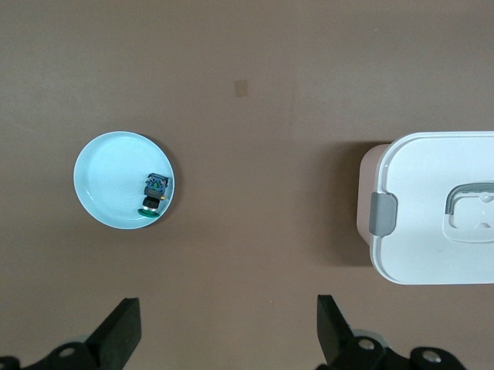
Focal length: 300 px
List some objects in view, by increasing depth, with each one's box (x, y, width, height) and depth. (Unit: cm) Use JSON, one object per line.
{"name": "white lidded storage box", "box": [357, 132, 137, 152], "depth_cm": 44.7}
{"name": "small toy figure", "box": [138, 173, 31, 44], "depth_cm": 55.0}
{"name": "light blue plate", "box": [73, 132, 101, 97], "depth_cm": 56.5}

